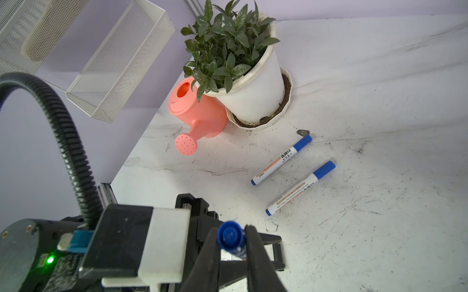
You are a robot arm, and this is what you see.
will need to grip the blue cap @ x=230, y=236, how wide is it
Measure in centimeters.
1.3cm

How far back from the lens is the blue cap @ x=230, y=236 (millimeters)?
78mm

